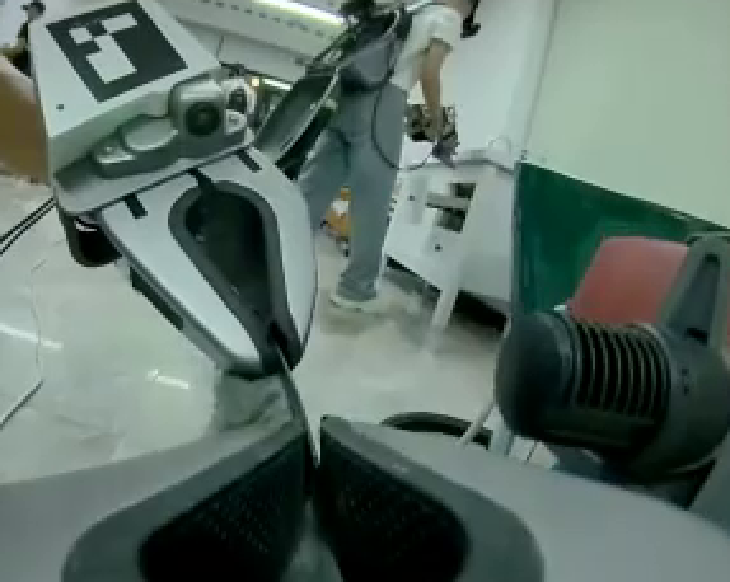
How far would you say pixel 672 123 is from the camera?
131.1 cm

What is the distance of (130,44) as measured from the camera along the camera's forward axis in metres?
0.142

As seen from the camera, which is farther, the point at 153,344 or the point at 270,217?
the point at 153,344

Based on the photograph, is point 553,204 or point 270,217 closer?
point 270,217

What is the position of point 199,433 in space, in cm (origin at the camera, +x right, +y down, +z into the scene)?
(-24.8, 22.6, 55.2)

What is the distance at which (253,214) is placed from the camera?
18.2 centimetres

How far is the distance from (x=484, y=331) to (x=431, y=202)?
0.701 metres

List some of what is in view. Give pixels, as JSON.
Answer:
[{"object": "black ribbed inlet stub", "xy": [616, 369]}]

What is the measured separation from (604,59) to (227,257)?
236.2 centimetres

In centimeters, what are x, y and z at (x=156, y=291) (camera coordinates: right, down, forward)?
(-8.5, 0.2, 14.4)

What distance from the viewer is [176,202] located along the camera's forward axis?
0.522 ft

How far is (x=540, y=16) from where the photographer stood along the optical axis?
2.092m

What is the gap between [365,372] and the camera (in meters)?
0.994

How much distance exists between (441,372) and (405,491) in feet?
3.683

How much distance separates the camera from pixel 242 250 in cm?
19.3

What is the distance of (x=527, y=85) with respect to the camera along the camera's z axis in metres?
2.195

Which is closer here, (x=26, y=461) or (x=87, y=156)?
(x=87, y=156)

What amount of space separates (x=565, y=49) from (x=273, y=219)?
8.718 feet
